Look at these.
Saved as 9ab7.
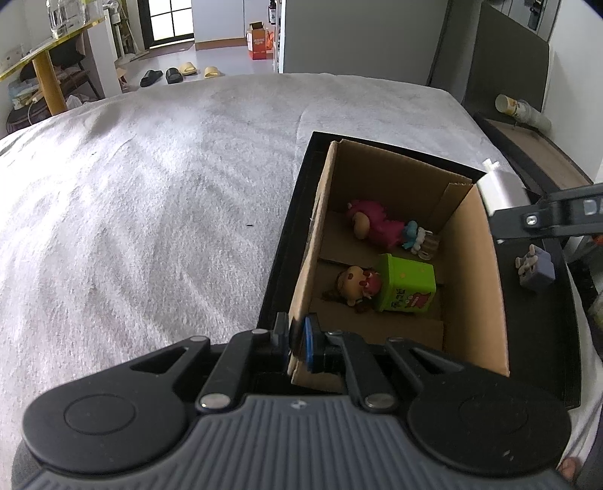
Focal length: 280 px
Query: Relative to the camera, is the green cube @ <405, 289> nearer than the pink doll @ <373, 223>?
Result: Yes.
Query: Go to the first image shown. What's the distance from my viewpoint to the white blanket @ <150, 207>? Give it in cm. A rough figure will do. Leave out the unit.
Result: 29
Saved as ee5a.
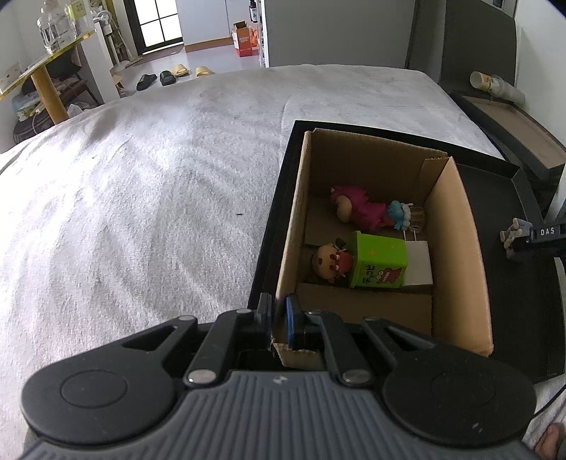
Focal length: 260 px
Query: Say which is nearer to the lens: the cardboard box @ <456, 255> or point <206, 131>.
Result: cardboard box @ <456, 255>
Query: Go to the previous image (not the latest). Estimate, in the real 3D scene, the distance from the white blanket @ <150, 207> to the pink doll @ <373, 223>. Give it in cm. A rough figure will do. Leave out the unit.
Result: 24
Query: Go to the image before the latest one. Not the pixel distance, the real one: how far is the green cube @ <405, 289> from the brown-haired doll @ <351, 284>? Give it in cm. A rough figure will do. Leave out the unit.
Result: 4
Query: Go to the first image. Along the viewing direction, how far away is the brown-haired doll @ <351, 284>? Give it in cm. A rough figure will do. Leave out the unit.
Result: 21
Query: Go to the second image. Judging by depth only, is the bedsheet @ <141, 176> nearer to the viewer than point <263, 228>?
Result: No.
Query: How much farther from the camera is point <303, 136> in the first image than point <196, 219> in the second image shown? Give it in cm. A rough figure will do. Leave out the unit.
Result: 11
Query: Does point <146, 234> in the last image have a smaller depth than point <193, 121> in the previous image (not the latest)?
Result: Yes.
